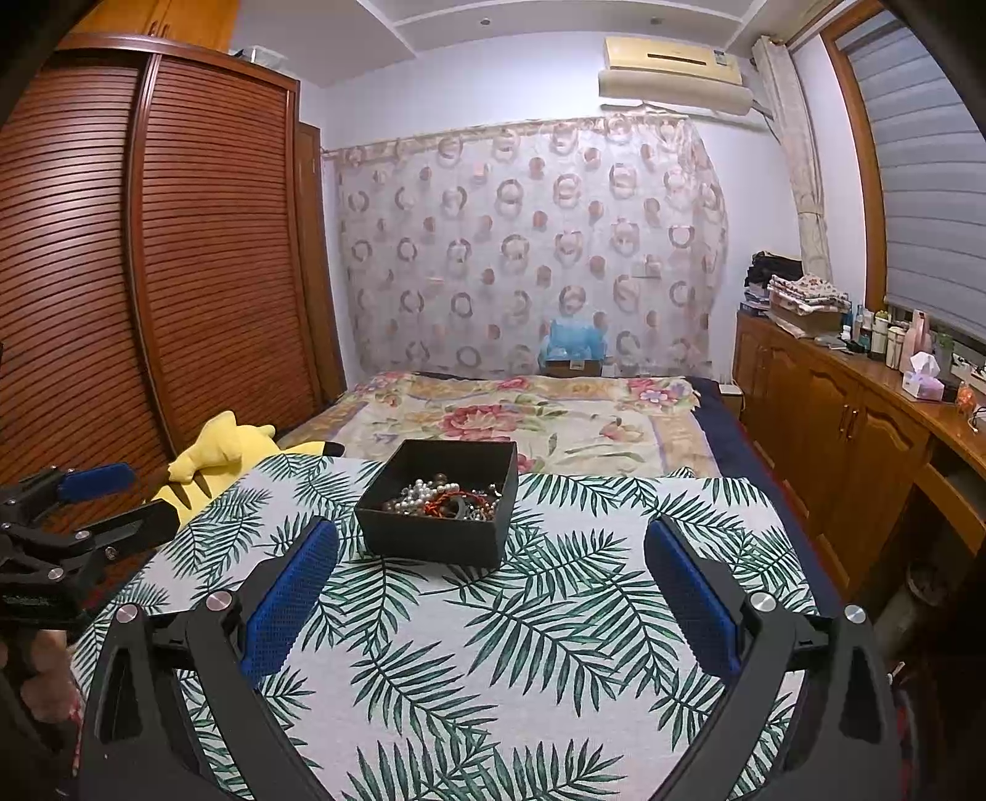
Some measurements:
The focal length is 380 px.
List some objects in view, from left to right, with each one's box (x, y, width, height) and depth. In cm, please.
- floral bed: [73, 454, 742, 347], 21.6 cm
- yellow plush toy: [155, 411, 171, 116], 66.2 cm
- floral bed: [280, 372, 439, 105], 113.9 cm
- patterned curtain: [339, 113, 388, 265], 204.4 cm
- black box: [356, 440, 162, 128], 41.4 cm
- blue plastic bag: [539, 319, 67, 49], 208.8 cm

